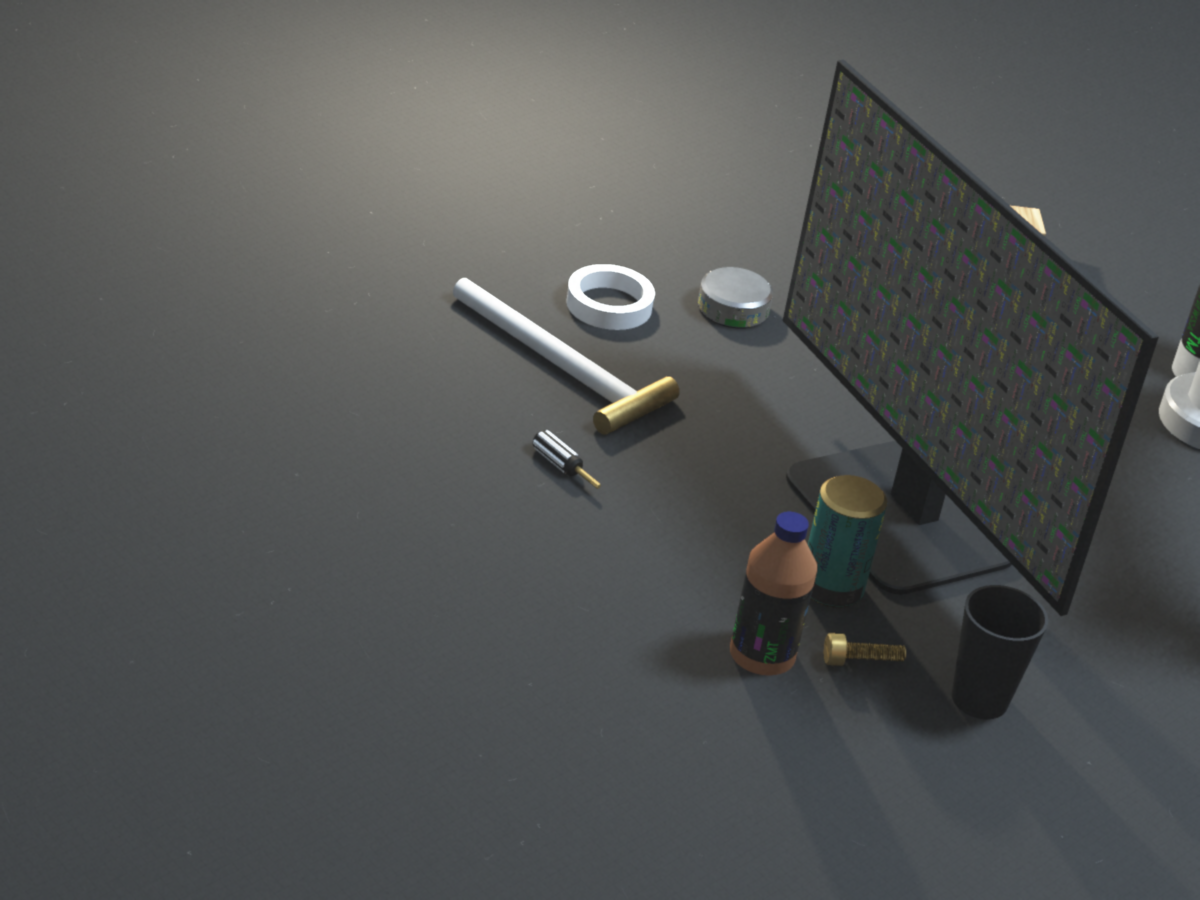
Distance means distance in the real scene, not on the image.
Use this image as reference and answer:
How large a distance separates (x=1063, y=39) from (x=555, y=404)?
1298mm

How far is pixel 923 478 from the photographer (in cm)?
238.2

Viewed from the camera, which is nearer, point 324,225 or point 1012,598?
point 1012,598

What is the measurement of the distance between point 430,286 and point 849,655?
2.412 ft

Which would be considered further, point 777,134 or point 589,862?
point 777,134

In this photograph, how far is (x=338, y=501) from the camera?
2329 millimetres

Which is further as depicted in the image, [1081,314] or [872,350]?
[872,350]

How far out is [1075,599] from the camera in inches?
92.78

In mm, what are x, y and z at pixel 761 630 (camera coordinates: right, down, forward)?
(152, 170, 2171)

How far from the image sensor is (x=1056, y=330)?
2126 mm

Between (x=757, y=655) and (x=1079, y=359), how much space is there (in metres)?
0.409

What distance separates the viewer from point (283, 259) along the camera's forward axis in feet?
8.771

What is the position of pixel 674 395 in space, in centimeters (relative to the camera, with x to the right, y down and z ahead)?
(8.2, -6.0, 253.0)

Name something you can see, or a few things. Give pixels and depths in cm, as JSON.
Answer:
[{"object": "cup", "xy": [995, 648], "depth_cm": 212.7}, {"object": "hammer", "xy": [572, 362], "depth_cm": 254.3}]

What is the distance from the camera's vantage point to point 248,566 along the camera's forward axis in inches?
87.85

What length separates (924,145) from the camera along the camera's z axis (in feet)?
7.406

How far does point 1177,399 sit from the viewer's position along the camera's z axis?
8.583ft

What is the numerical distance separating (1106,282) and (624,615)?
37.32 inches
